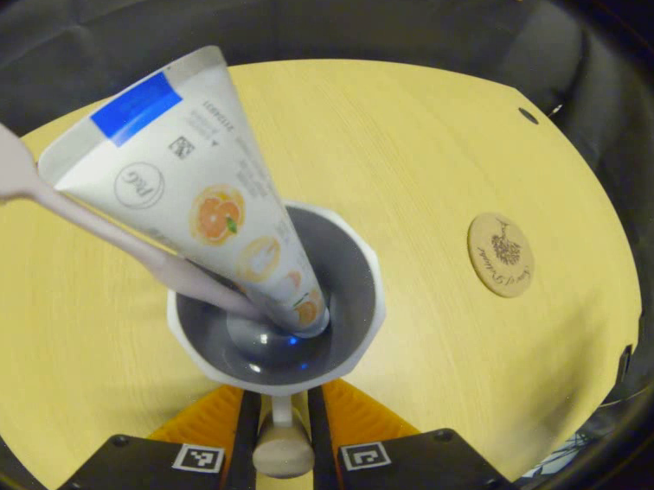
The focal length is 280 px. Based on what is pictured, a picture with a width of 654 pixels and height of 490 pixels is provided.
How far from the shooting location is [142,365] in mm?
164

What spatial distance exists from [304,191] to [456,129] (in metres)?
0.28

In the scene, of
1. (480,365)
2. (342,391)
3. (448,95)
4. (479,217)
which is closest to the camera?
(342,391)

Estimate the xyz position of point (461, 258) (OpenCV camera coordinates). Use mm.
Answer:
(135, 14, 254)

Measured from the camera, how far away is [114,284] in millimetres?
186

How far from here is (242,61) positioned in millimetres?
420

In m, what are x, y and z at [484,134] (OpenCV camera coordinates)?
(0.263, -0.200, 0.364)

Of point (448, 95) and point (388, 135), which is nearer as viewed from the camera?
point (388, 135)

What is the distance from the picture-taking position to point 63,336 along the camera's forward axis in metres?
0.15

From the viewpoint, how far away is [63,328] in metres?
0.16

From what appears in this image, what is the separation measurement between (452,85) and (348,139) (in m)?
0.35

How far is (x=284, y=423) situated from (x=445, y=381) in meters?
0.17

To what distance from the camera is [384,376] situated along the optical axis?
0.20m

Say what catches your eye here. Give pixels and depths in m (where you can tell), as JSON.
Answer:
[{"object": "slim toothbrush", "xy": [67, 209]}, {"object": "tapered toothpaste tube", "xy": [192, 191]}, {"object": "pale wood-grain desktop", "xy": [67, 340], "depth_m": 0.154}, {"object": "smooth white cup", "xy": [272, 356]}]

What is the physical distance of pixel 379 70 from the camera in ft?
1.29

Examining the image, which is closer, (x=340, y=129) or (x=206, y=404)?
(x=206, y=404)

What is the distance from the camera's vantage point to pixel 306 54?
1.437 feet

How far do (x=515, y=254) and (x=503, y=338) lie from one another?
0.355 ft
